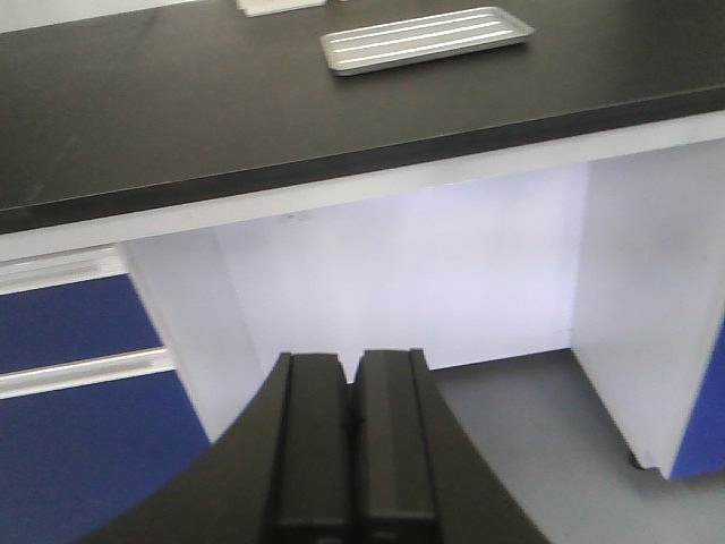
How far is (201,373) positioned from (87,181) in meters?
0.310

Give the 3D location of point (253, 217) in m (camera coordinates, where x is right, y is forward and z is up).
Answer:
(-0.096, 0.540, 0.032)

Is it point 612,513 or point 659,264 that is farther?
point 612,513

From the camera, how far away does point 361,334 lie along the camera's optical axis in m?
1.170

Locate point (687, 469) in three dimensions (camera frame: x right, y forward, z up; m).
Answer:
(0.535, 0.892, -0.352)

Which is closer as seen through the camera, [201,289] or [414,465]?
[414,465]

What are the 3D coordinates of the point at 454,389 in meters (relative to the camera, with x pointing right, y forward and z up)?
(0.219, 1.180, -0.296)

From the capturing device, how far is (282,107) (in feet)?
1.936

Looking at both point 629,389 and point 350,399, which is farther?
point 629,389

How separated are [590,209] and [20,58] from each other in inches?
38.86

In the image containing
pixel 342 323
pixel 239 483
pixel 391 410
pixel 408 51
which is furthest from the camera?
pixel 342 323

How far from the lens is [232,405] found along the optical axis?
868 millimetres

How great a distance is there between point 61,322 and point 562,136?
21.35 inches

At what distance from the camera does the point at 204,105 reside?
62.0 cm

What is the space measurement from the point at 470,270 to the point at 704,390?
43.5 cm

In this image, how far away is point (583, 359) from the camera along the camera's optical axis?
1149 millimetres

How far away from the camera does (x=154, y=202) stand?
1.659 feet

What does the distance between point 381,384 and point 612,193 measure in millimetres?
887

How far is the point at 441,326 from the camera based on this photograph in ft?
3.856

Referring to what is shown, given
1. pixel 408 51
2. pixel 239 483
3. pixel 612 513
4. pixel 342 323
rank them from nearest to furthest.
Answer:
pixel 239 483 → pixel 408 51 → pixel 612 513 → pixel 342 323

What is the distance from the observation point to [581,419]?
3.531ft

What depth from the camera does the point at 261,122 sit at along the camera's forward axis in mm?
565

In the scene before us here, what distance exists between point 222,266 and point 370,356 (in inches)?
35.53
